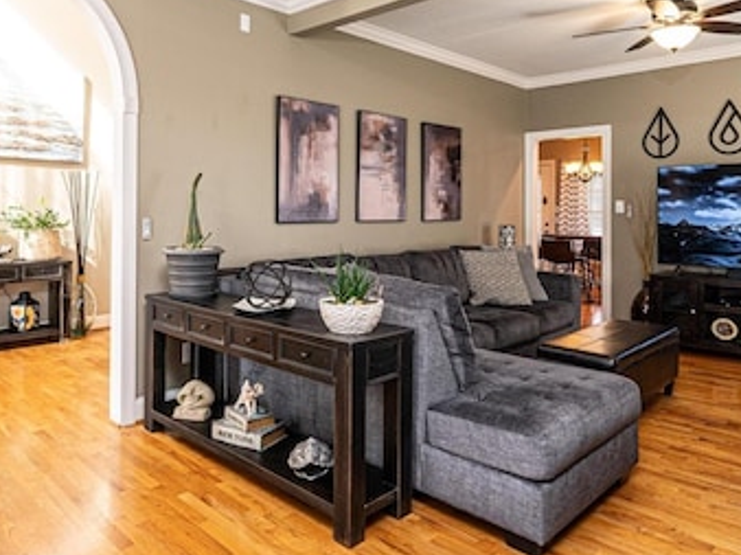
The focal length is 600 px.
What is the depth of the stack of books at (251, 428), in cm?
286.9
